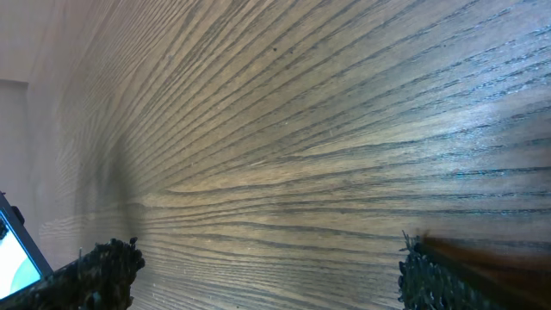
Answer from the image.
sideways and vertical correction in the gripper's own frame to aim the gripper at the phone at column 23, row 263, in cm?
Move 19.0 centimetres left and 9.2 centimetres down.
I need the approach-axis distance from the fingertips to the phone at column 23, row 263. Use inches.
It's 3.3 inches.
